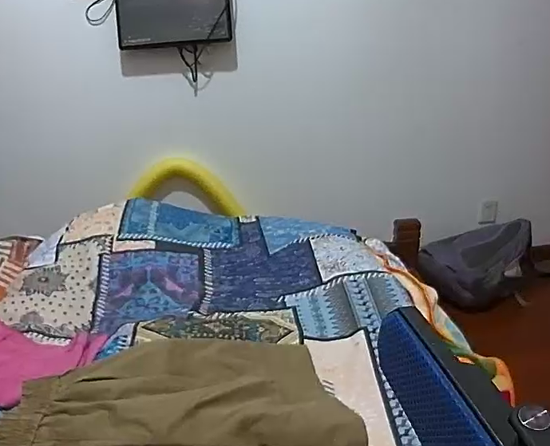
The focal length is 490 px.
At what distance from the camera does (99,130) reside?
169.0 cm

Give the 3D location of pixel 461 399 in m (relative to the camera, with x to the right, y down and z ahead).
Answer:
(0.039, 0.036, 0.091)

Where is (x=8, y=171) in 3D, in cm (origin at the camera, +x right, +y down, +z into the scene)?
(-102.4, -19.1, 170.2)

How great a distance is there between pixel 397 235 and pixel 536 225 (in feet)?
3.819

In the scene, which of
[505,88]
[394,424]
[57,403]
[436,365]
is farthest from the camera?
[505,88]

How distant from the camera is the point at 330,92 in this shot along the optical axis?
172.6 cm

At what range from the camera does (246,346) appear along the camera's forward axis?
63.2 centimetres

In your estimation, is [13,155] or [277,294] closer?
[277,294]

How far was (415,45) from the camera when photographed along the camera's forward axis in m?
1.696

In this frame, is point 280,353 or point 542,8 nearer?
point 280,353

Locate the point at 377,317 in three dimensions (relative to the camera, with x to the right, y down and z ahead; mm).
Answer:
(153, 139, 706)

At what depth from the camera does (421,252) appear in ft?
6.003

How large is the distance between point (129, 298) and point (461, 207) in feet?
4.936

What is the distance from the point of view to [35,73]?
159.6 cm

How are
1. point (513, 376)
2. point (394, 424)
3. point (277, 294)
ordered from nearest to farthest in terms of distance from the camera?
point (394, 424) < point (277, 294) < point (513, 376)

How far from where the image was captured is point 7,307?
79.2 centimetres

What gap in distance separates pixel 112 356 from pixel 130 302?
0.286 m

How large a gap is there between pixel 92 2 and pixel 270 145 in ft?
2.717

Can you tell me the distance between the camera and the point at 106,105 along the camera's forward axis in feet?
5.465

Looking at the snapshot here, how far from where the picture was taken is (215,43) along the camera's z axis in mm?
1633

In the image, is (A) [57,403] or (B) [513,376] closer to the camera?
(A) [57,403]

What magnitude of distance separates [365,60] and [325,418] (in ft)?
4.834

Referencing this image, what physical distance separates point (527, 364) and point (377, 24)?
1268mm
